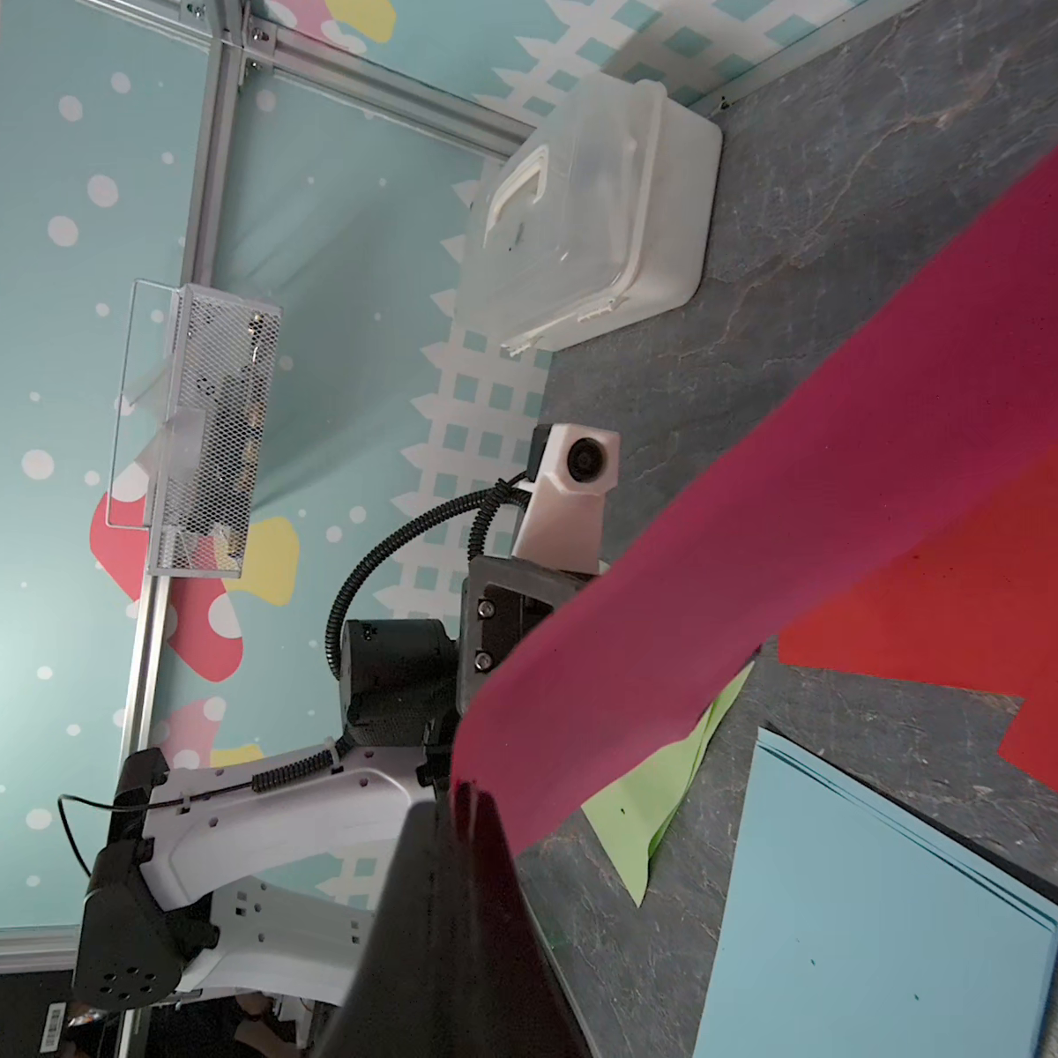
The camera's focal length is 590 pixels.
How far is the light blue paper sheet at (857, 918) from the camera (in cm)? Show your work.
Physical size ≈ 16.0 cm
Opposite edges: (729, 893), (1055, 958)
Size in the image = sqrt((1055 - 729)^2 + (958 - 893)^2) = 332 px
Distance from the camera = focal length * physical size / size in the image = 590 * 16.0 / 332 = 28.4 cm
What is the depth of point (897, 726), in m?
0.299
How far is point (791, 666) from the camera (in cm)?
35.9
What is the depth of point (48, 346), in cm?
62.3
